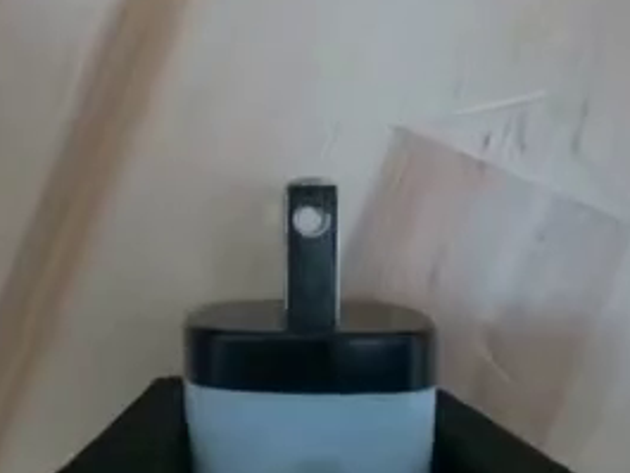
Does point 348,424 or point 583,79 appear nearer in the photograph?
point 348,424

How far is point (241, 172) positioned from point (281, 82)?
1.4 centimetres

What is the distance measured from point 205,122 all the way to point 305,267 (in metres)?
0.03

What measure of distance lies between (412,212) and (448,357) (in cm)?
2.1

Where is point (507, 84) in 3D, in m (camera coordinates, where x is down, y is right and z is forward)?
(-0.021, 0.026, 0.112)

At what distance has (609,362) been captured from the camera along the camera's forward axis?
0.377 feet

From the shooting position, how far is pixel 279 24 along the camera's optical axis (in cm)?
10.8

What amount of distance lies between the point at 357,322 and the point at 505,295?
31 millimetres

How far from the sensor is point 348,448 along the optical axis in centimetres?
8.4

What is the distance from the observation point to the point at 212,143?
0.11m

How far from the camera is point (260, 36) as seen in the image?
0.11m

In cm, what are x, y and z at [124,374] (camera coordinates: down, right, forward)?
(2.0, -2.7, 10.6)

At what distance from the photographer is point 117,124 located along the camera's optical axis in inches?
4.15

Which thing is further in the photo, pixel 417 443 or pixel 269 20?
pixel 269 20

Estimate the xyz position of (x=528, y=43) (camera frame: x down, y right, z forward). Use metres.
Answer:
(-0.026, 0.029, 0.113)

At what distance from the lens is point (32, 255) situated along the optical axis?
10.4 centimetres

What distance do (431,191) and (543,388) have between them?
0.03 metres

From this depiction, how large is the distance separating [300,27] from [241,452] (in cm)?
5.8

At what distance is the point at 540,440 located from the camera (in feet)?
0.37

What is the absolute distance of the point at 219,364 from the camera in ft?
0.28
